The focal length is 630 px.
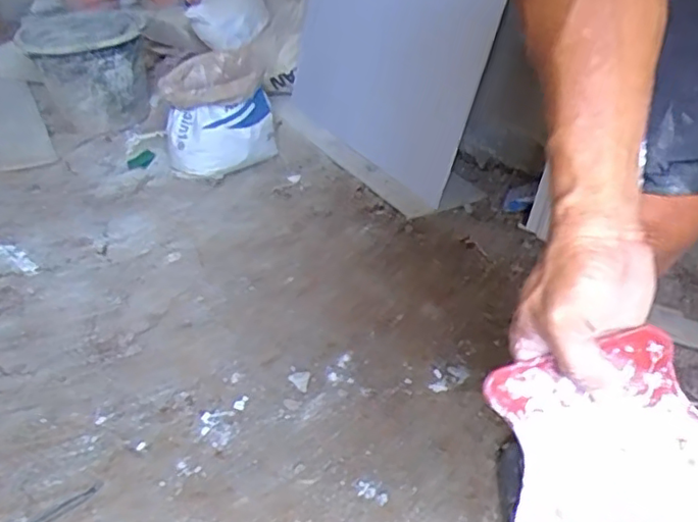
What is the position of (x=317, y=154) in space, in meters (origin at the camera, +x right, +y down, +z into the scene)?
(-0.079, -0.271, 1.593)

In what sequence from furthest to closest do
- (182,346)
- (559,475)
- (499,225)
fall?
(499,225)
(182,346)
(559,475)

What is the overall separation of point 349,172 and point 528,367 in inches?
46.60

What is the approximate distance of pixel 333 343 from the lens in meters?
1.00

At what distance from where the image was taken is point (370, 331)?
40.82 inches

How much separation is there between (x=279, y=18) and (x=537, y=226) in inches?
39.67

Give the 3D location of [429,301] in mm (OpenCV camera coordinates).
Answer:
(144, 73, 1131)

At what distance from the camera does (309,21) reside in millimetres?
1762

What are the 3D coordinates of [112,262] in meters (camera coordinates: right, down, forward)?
(-0.443, 0.003, 1.177)

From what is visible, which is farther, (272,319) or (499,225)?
(499,225)

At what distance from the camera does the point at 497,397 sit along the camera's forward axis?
0.39 m

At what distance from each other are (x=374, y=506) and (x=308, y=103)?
121.5 cm

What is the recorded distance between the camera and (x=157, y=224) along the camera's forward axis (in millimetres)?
1249

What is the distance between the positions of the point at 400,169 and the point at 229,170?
0.41 metres

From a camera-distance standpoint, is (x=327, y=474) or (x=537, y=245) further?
(x=537, y=245)

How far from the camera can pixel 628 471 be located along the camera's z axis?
1.251 ft

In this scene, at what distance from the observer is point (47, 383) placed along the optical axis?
915 mm

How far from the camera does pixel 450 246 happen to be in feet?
4.25

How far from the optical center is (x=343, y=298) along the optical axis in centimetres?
110.7

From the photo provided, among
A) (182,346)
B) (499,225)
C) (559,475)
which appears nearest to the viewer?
(559,475)

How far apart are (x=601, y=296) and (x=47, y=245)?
1.12 m

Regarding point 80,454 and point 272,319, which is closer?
point 80,454

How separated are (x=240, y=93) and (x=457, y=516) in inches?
39.99
